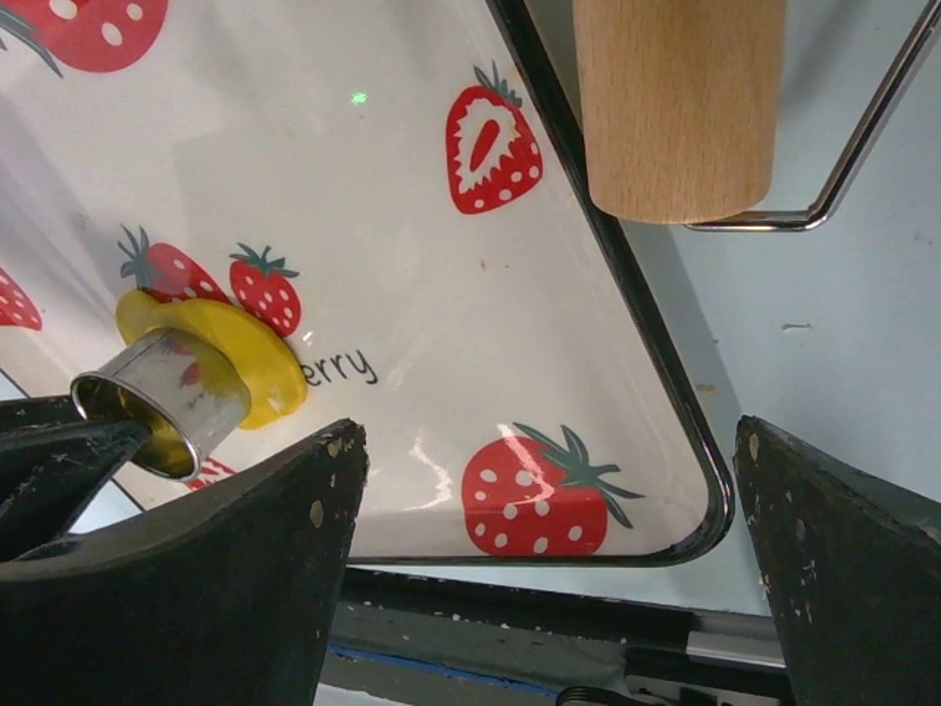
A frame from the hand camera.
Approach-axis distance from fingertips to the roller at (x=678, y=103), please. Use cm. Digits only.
2.7
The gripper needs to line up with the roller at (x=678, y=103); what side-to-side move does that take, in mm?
24 right
